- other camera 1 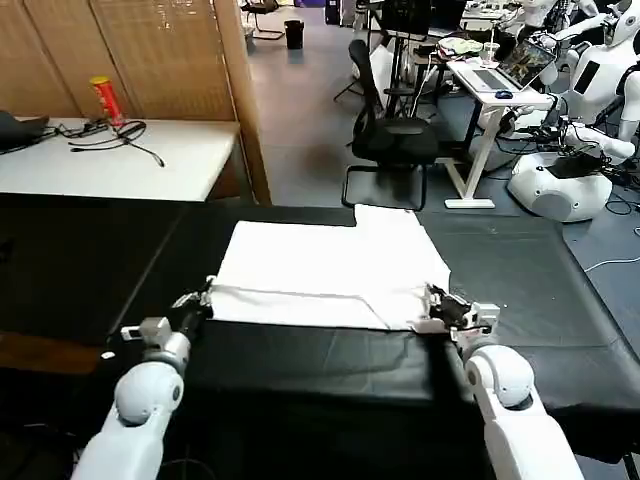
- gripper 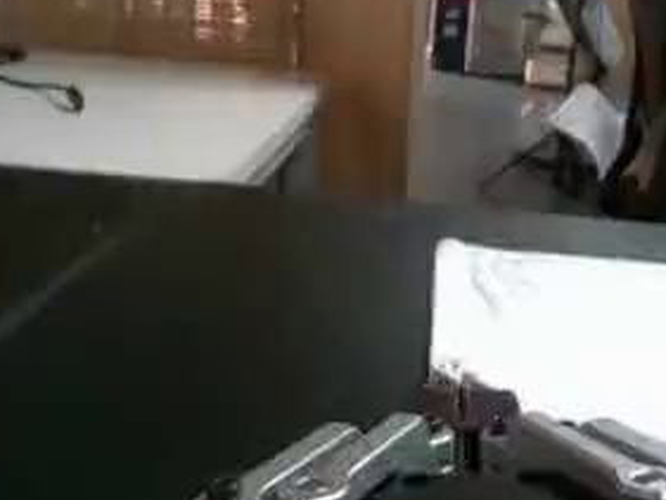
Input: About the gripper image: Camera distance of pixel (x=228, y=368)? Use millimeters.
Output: 362 millimetres
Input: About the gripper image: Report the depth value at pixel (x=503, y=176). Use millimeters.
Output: 3665 millimetres
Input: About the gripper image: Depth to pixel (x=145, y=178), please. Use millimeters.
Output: 618 millimetres
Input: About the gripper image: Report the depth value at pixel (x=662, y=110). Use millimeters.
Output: 1572 millimetres
